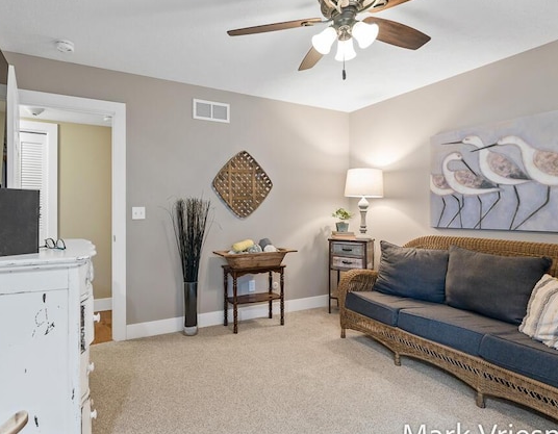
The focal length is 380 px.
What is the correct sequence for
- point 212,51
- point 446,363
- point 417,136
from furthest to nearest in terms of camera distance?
point 417,136 > point 212,51 > point 446,363

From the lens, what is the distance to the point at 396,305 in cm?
295

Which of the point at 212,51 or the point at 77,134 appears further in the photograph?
the point at 77,134

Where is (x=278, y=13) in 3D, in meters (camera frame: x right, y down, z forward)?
(0.00, -1.30, 2.41)

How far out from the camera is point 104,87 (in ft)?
11.1

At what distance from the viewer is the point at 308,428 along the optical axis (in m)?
2.07

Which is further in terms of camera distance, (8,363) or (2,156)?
(2,156)

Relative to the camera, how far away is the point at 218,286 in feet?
12.9

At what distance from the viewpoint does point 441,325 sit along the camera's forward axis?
8.29ft

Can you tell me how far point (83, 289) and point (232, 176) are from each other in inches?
98.5

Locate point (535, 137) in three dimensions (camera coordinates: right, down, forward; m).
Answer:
(1.93, -0.60, 2.80)

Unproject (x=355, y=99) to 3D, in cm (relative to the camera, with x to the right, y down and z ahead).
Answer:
(85, -131, 420)

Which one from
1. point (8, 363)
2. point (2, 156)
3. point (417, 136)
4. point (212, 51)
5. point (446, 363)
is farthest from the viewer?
point (417, 136)

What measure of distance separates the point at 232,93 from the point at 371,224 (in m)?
2.14

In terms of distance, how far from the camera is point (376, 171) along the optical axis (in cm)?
403

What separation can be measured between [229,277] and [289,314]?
833 mm

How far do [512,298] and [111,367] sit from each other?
2873mm

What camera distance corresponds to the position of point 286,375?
8.96 ft

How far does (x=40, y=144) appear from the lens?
427 centimetres

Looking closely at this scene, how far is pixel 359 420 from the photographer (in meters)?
2.13

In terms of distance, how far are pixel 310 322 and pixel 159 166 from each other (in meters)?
2.18

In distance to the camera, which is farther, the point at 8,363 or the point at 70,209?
the point at 70,209

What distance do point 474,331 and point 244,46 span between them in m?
2.53
